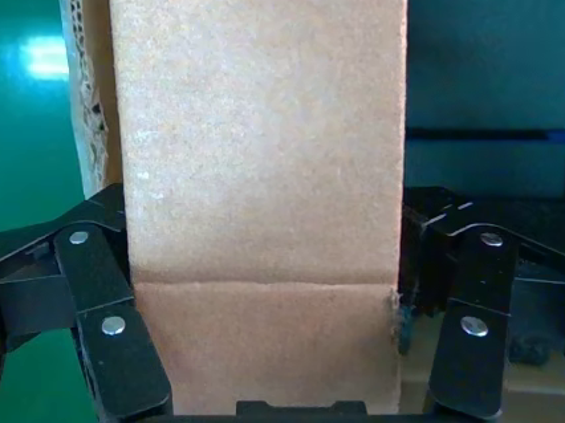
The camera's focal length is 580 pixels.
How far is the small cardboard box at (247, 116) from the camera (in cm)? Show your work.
Physical span ~ 5.6 cm
Endpoints: (120, 116), (403, 116)
Apparent span = 403 - 120 = 283 px
Depth = focal length * physical span / apparent span = 580 * 5.6 / 283 = 11.5 cm
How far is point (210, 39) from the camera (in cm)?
11.2
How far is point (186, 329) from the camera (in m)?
0.124
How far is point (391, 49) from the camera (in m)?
0.110
